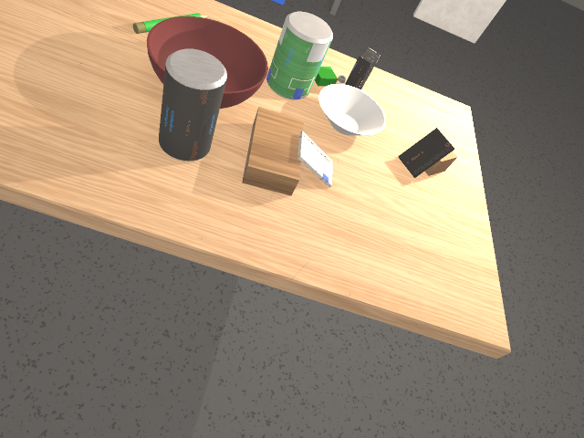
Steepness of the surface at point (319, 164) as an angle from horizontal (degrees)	32
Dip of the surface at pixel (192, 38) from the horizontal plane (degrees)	61
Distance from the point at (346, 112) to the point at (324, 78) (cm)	7
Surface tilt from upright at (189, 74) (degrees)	90
